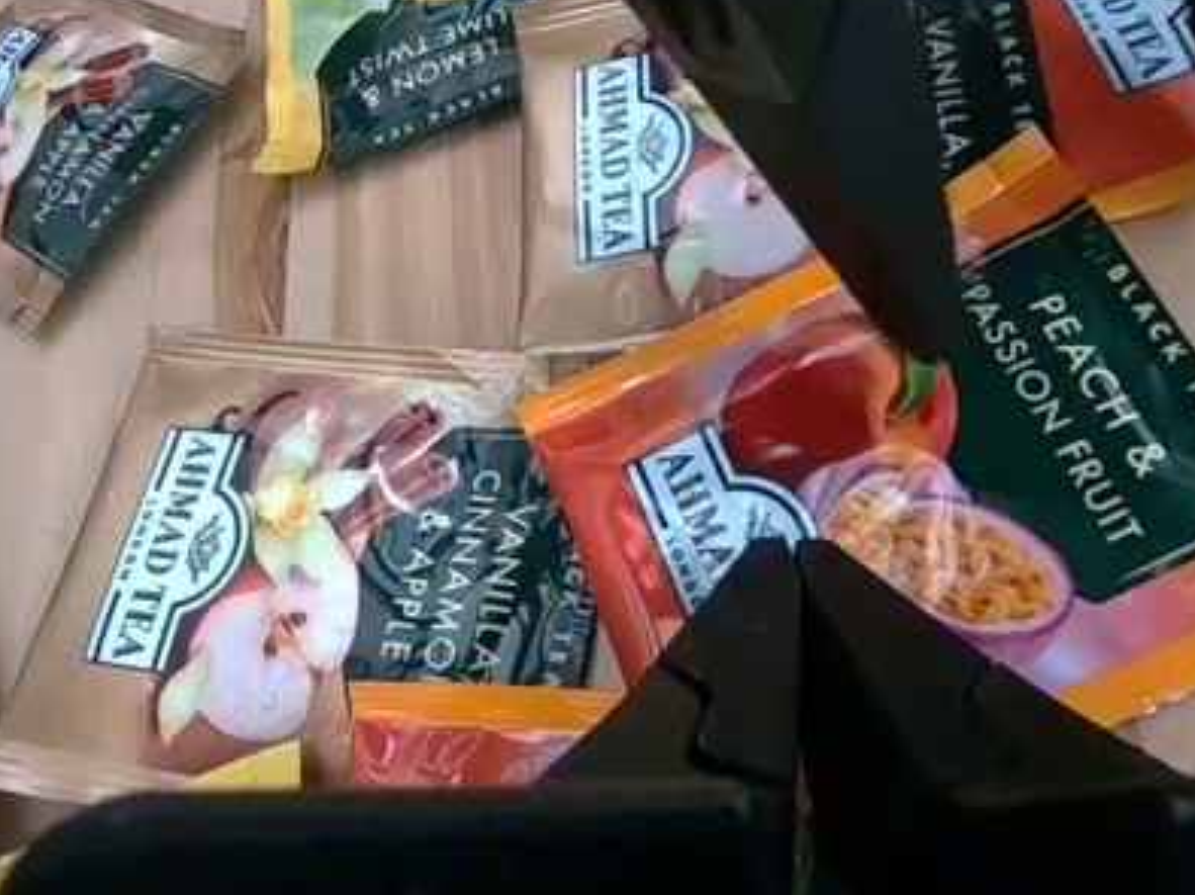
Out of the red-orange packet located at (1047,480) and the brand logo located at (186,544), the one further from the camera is the brand logo.
